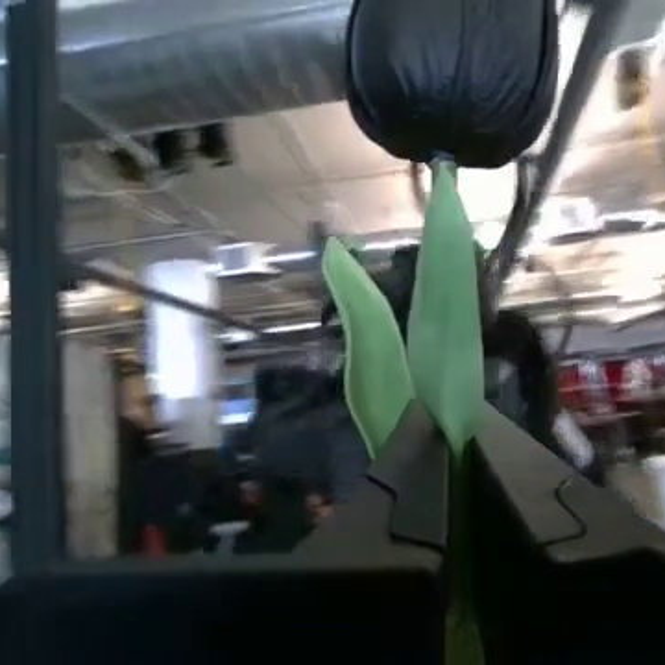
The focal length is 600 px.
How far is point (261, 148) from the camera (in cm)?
380.1
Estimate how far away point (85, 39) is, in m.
2.201
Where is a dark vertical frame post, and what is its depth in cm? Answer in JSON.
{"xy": [34, 169], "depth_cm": 50.1}
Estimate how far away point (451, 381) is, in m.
0.091
